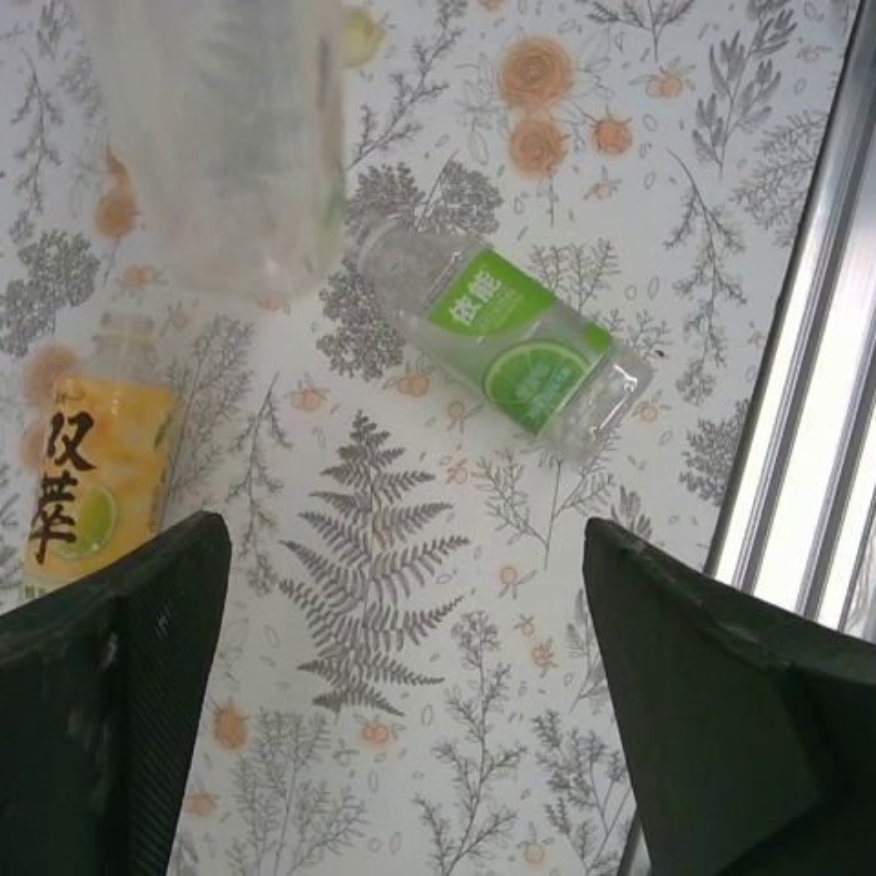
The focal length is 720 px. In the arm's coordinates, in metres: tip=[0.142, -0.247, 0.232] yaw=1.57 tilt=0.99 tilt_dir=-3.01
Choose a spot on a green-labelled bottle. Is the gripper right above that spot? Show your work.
Green-labelled bottle: at (511, 347)
Where the gripper would land: (497, 523)
Gap right in the picture ≈ 0.013 m
Gap up in the picture ≈ 0.077 m
Picture right, in the arm's axes = (cos(yaw), sin(yaw)) = (cos(1.57), sin(1.57)) = (0.001, 1.000)
Picture up, in the arm's axes = (-sin(yaw), cos(yaw)) = (-1.000, 0.001)
Move = gap right · picture right + gap up · picture up = 0.013 · (0.001, 1.000) + 0.077 · (-1.000, 0.001) = (-0.077, 0.013) m
New position = tip + move = (0.142, -0.247) + (-0.077, 0.013) = (0.065, -0.234) m
Distance to move = √((-0.077)² + 0.013²) = 0.078 m
Lined up (within 0.02 m)? 0.078 ≥ 0.02, so no
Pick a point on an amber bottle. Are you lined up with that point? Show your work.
Amber bottle: at (86, 486)
Where the gripper would land: (497, 523)
Gap right in the picture ≈ -0.194 m
Gap up in the picture ≈ 0.018 m
Picture right, in the arm's axes = (cos(yaw), sin(yaw)) = (cos(1.57), sin(1.57)) = (0.001, 1.000)
Picture up, in the arm's axes = (-sin(yaw), cos(yaw)) = (-1.000, 0.001)
Move = gap right · picture right + gap up · picture up = -0.194 · (0.001, 1.000) + 0.018 · (-1.000, 0.001) = (-0.018, -0.194) m
New position = tip + move = (0.142, -0.247) + (-0.018, -0.194) = (0.124, -0.441) m
Distance to move = √((-0.018)² + (-0.194)²) = 0.195 m
Lined up (within 0.02 m)? 0.195 ≥ 0.02, so no
